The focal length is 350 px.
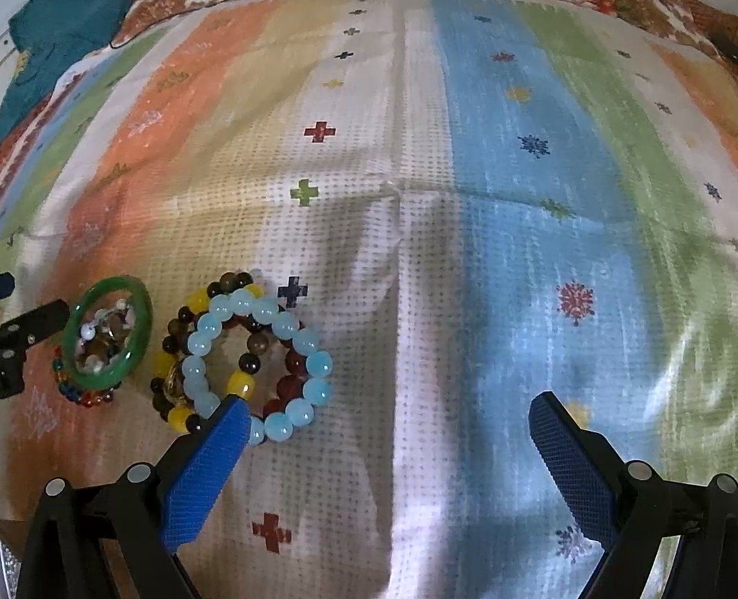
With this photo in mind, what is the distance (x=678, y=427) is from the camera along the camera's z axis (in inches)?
4.87

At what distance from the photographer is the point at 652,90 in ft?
0.787

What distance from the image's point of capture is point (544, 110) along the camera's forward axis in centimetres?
21.5

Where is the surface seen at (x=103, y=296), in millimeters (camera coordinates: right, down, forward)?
(-178, -3, 187)

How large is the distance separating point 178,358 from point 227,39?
37.1cm

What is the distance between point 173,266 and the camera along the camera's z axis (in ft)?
0.615

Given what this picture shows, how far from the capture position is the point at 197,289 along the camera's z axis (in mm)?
179

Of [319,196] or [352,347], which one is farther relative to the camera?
[319,196]

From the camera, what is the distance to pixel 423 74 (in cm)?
23.5

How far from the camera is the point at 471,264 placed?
164 millimetres

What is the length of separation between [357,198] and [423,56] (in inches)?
6.89

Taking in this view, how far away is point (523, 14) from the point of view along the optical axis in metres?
0.303

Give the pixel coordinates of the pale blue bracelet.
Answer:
(311, 342)

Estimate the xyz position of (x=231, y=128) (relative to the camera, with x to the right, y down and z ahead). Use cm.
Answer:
(-10.5, -12.8, 22.9)

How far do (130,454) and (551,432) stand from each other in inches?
7.85

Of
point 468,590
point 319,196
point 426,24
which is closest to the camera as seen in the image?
point 468,590

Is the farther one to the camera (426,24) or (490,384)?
(426,24)

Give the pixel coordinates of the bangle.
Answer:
[109, 283]

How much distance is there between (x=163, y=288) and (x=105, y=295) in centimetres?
5.5
